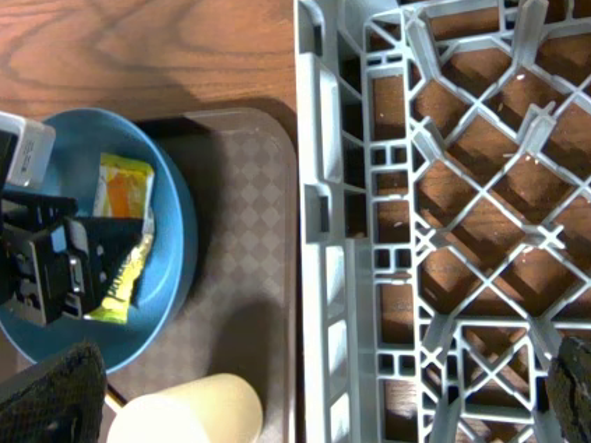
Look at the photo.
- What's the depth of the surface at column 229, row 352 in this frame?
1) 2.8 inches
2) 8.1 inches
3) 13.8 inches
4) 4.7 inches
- 3
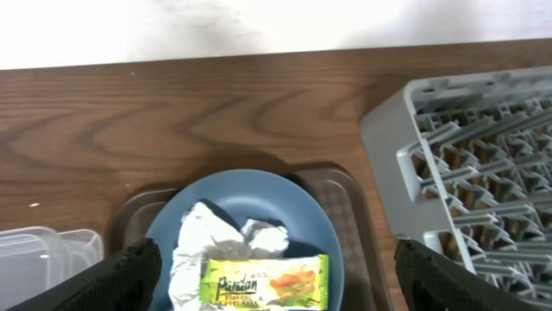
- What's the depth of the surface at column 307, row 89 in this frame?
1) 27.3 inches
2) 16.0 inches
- 2
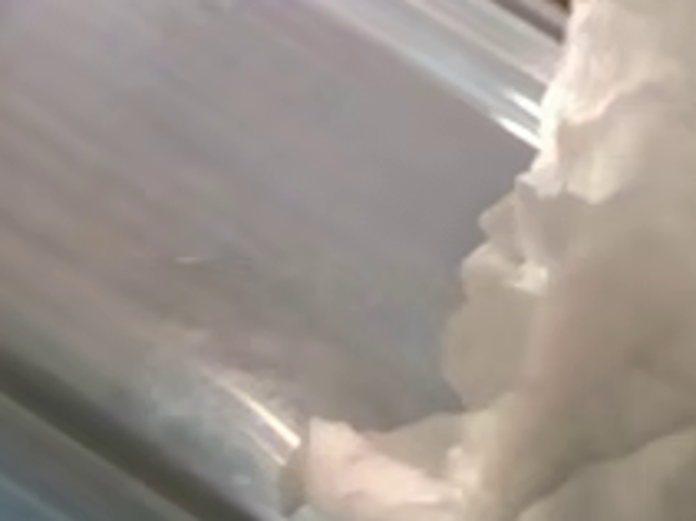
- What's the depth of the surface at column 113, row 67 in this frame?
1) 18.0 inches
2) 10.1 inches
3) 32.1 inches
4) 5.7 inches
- 2
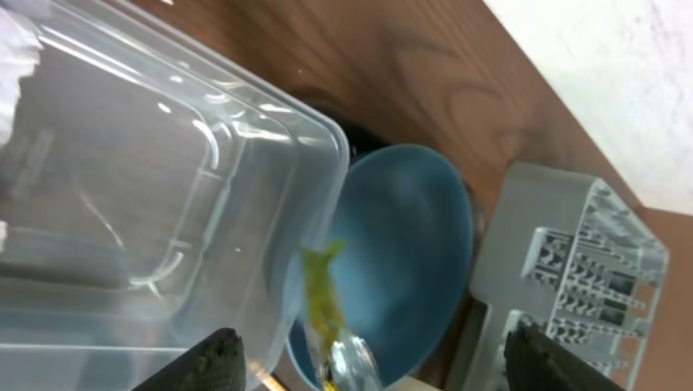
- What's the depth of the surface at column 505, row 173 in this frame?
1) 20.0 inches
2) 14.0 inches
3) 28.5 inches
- 1
